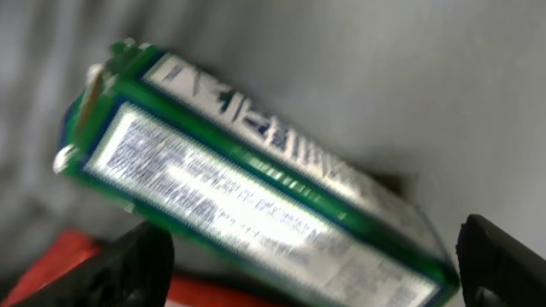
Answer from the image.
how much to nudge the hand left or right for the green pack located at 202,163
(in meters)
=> 0.022m left
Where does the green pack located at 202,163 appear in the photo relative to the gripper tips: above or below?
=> above
